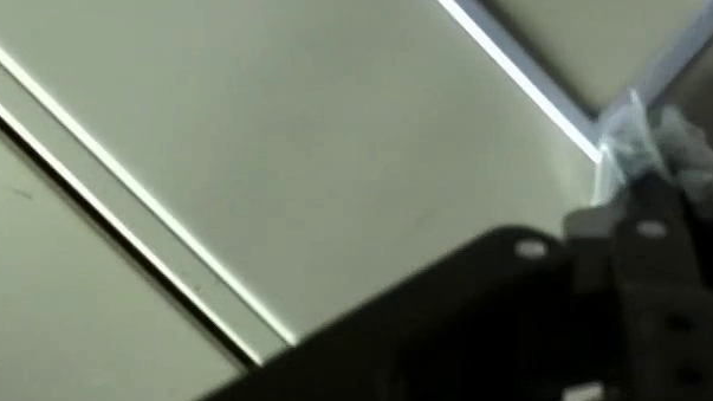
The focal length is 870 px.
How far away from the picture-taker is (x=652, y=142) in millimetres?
154

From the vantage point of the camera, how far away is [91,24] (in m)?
0.220

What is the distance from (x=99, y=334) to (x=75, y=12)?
3.08 inches

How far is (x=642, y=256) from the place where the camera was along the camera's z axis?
0.117 m

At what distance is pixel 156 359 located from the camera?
0.733 ft

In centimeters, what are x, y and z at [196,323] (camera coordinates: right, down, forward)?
(-3.8, 3.0, 22.6)

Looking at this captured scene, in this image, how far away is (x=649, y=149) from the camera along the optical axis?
5.97 inches

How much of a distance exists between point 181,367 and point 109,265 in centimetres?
3.1

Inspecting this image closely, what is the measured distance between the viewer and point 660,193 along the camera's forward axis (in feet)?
0.446

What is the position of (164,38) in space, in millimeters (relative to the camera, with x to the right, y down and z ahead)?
(-47, -40, 220)

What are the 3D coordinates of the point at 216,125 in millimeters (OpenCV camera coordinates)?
(-34, -19, 220)

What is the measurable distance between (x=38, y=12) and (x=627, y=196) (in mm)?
151

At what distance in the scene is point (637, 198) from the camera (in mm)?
139

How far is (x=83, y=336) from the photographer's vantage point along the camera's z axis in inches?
8.84

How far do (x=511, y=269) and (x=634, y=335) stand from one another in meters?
0.024

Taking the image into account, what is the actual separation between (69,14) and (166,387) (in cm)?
9.3

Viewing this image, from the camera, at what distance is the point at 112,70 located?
219 mm

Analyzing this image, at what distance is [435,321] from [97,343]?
140 mm
